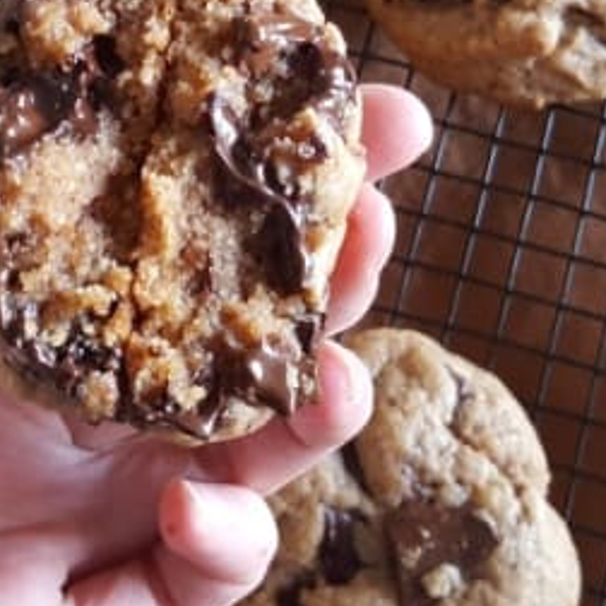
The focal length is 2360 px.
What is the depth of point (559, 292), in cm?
44.1
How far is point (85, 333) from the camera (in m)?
0.304
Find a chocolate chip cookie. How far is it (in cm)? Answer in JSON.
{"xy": [152, 169], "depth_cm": 31.1}
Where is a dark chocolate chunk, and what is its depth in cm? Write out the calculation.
Location: (434, 547)
Edge pixels: (393, 575), (479, 513)
Apparent size = √((479 − 393)² + (575 − 513)²) = 106 px
Real size ≈ 1.8 cm
Depth = focal length × real size ÷ apparent size = 2360 × 1.8 ÷ 106 = 40.1 cm
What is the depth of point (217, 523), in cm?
33.8
